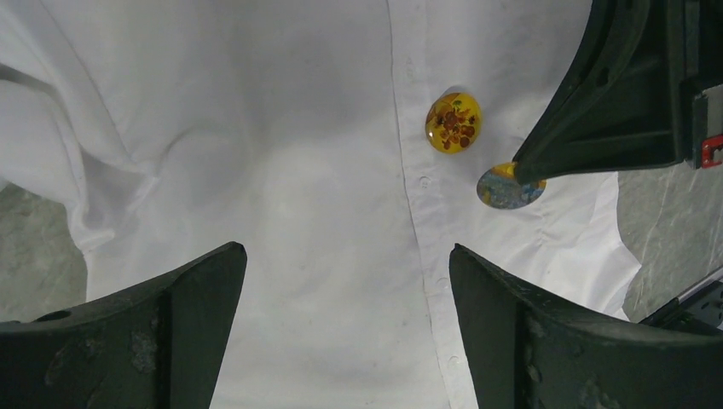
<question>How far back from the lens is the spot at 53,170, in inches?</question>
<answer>7.5 inches</answer>
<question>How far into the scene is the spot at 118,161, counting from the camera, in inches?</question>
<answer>7.9 inches</answer>
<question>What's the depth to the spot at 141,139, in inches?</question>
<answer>8.0 inches</answer>
